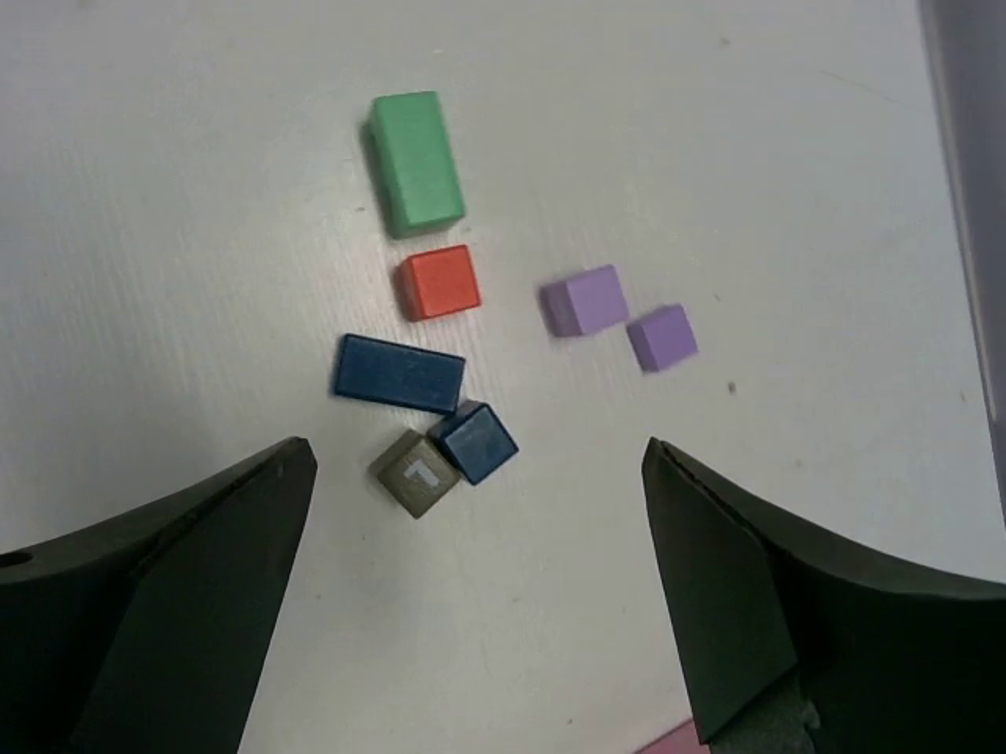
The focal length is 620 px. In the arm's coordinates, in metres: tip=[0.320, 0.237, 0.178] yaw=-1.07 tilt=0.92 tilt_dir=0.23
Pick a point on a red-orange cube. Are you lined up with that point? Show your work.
Red-orange cube: pixel (437, 281)
Where the gripper would land if lowered vertically: (378, 415)
Offset right in the picture ≈ 0.022 m
Offset up in the picture ≈ 0.063 m
Picture right, in the arm's axes = (cos(yaw), sin(yaw)) = (cos(-1.07), sin(-1.07)) = (0.480, -0.877)
Picture up, in the arm's axes = (-sin(yaw), cos(yaw)) = (0.877, 0.480)
Move = offset right * picture right + offset up * picture up = 0.022 * (0.480, -0.877) + 0.063 * (0.877, 0.480) = (0.066, 0.011) m
New position = tip + move = (0.320, 0.237) + (0.066, 0.011) = (0.386, 0.248) m
Distance to move = sqrt(0.066^2 + 0.011^2) = 0.067 m
Lined up (within 0.02 m)? 0.067 >= 0.02, so no
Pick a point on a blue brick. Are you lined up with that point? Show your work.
Blue brick: pixel (374, 369)
Where the gripper would land if lowered vertically: (378, 415)
Offset right in the picture ≈ -0.004 m
Offset up in the picture ≈ 0.023 m
Picture right, in the arm's axes = (cos(yaw), sin(yaw)) = (cos(-1.07), sin(-1.07)) = (0.480, -0.877)
Picture up, in the arm's axes = (-sin(yaw), cos(yaw)) = (0.877, 0.480)
Move = offset right * picture right + offset up * picture up = -0.004 * (0.480, -0.877) + 0.023 * (0.877, 0.480) = (0.018, 0.015) m
New position = tip + move = (0.320, 0.237) + (0.018, 0.015) = (0.338, 0.252) m
Distance to move = sqrt(0.018^2 + 0.015^2) = 0.023 m
Lined up (within 0.02 m)? 0.023 >= 0.02, so no
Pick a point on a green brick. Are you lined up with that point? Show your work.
Green brick: pixel (406, 121)
Where the gripper would land if lowered vertically: (378, 415)
Offset right in the picture ≈ 0.006 m
Offset up in the picture ≈ 0.134 m
Picture right, in the arm's axes = (cos(yaw), sin(yaw)) = (cos(-1.07), sin(-1.07)) = (0.480, -0.877)
Picture up, in the arm's axes = (-sin(yaw), cos(yaw)) = (0.877, 0.480)
Move = offset right * picture right + offset up * picture up = 0.006 * (0.480, -0.877) + 0.134 * (0.877, 0.480) = (0.120, 0.059) m
New position = tip + move = (0.320, 0.237) + (0.120, 0.059) = (0.440, 0.296) m
Distance to move = sqrt(0.120^2 + 0.059^2) = 0.134 m
Lined up (within 0.02 m)? 0.134 >= 0.02, so no
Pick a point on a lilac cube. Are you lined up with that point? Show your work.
Lilac cube: pixel (585, 302)
Where the gripper would land if lowered vertically: (378, 415)
Offset right in the picture ≈ 0.098 m
Offset up in the picture ≈ 0.058 m
Picture right, in the arm's axes = (cos(yaw), sin(yaw)) = (cos(-1.07), sin(-1.07)) = (0.480, -0.877)
Picture up, in the arm's axes = (-sin(yaw), cos(yaw)) = (0.877, 0.480)
Move = offset right * picture right + offset up * picture up = 0.098 * (0.480, -0.877) + 0.058 * (0.877, 0.480) = (0.098, -0.058) m
New position = tip + move = (0.320, 0.237) + (0.098, -0.058) = (0.418, 0.179) m
Distance to move = sqrt(0.098^2 + (-0.058)^2) = 0.114 m
Lined up (within 0.02 m)? 0.114 >= 0.02, so no
